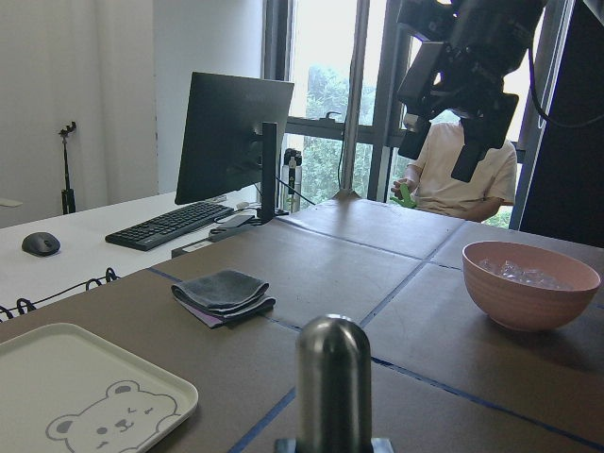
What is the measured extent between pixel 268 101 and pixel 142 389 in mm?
966

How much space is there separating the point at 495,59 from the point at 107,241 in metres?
1.072

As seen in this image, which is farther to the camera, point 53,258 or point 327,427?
point 53,258

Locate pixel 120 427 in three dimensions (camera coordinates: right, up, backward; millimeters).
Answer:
(-181, -198, -435)

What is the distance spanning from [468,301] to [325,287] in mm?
251

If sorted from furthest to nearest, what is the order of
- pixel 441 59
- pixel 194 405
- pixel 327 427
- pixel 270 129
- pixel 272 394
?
pixel 270 129 → pixel 272 394 → pixel 194 405 → pixel 441 59 → pixel 327 427

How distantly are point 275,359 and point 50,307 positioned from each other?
1.155 feet

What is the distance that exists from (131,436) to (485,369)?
433mm

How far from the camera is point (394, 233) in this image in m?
1.100

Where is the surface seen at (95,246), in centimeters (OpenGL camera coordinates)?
(-54.3, -4.6, -115.3)

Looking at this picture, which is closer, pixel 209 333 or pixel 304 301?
pixel 209 333

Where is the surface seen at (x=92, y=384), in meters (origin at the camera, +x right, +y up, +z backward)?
(-0.237, -0.176, -0.494)

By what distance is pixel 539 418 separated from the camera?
0.492 metres

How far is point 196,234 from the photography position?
4.236 ft

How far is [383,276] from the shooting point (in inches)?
33.01

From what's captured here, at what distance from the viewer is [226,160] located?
1.170 meters

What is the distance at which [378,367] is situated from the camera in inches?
22.24

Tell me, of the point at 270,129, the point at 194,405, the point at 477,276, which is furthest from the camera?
the point at 270,129

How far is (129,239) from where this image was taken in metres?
1.175

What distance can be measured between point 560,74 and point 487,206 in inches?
24.33

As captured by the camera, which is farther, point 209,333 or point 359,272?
point 359,272

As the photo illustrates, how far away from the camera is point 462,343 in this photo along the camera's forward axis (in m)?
0.632

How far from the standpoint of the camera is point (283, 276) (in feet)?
2.665
